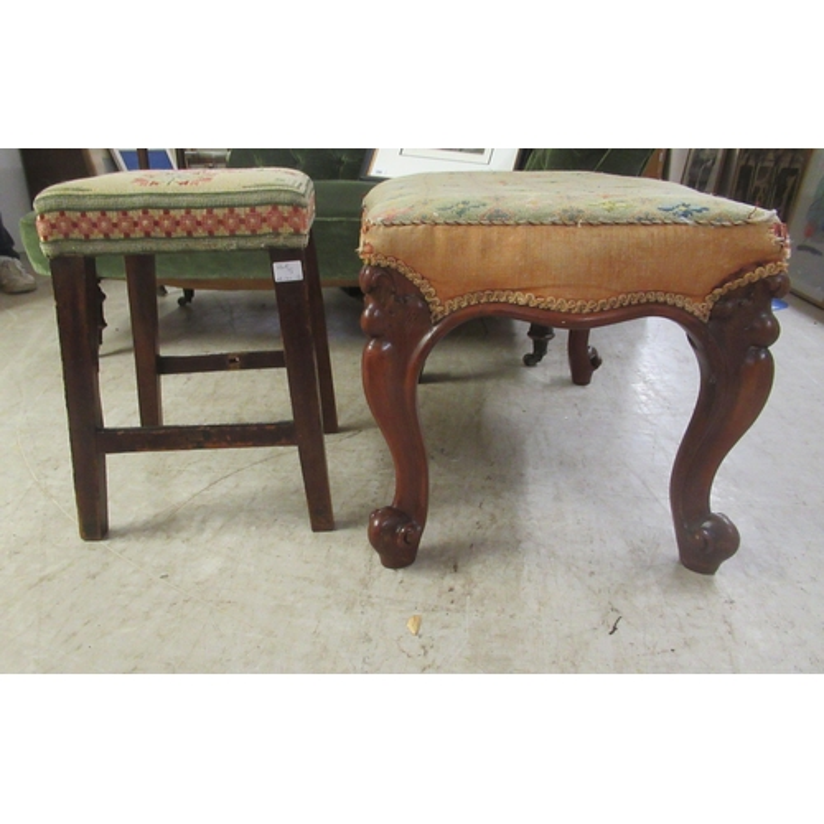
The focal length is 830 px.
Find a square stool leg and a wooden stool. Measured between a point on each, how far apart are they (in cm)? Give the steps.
Square stool leg: pixel (81, 386), depth ≈ 101.9 cm
Wooden stool: pixel (574, 290), depth ≈ 90.4 cm
Gap across the image ≈ 59.4 cm
Depth gap = 101.9 − 90.4 = 11.5 cm
Distance = √(gap across the image² + depth gap²) = √(59.4² + 11.5²) = 60.5 cm
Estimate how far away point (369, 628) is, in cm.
95.4
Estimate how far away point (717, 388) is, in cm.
95.2
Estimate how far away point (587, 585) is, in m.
1.02
